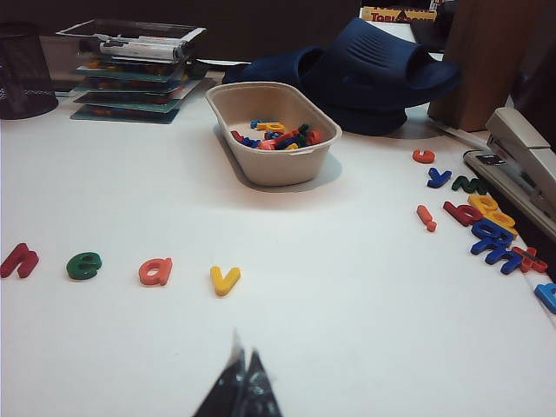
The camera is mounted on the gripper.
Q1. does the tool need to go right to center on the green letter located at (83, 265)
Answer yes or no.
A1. no

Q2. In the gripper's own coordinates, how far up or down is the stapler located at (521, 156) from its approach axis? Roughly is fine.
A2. 7 centimeters down

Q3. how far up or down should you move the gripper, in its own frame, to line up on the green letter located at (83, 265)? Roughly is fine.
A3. 11 centimeters down

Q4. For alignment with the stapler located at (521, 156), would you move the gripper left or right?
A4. right

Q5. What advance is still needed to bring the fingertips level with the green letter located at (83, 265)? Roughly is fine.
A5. 16 centimeters

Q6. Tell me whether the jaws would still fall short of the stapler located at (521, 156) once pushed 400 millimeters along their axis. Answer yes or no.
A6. no

